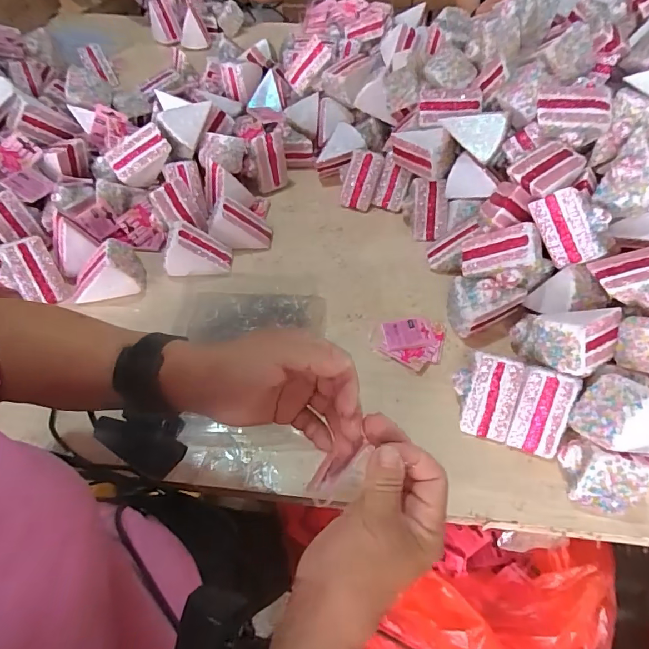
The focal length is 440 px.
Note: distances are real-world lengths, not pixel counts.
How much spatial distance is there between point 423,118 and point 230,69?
396 millimetres

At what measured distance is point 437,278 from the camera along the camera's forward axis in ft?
2.132

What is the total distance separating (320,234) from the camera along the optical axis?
0.712m

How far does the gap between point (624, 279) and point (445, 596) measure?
1.288ft

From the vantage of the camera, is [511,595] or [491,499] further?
[511,595]

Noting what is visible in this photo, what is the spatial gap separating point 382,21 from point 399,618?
3.817 ft

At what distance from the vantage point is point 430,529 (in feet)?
0.885

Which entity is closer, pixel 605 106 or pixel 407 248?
pixel 605 106

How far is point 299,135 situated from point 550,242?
46.8cm

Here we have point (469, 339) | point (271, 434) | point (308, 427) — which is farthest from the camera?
point (469, 339)

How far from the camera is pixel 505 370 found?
485 mm

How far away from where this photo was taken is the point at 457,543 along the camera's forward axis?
564 millimetres

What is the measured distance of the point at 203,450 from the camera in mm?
491

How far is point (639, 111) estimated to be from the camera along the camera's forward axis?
54.7 centimetres

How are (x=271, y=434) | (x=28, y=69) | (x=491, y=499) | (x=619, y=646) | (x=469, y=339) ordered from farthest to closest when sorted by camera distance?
(x=619, y=646)
(x=28, y=69)
(x=469, y=339)
(x=271, y=434)
(x=491, y=499)

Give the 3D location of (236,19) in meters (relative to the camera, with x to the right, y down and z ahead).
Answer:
(-0.243, -0.841, 1.223)

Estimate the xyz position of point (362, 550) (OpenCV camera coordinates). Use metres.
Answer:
(0.022, 0.131, 0.258)

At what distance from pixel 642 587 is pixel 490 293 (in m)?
1.031

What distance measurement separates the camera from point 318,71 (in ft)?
2.692

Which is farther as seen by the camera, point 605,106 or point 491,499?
point 605,106

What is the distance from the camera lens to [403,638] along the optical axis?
0.520 m

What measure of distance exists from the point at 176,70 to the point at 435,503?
3.282ft

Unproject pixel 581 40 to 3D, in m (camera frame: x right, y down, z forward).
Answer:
(0.350, -0.388, 0.605)
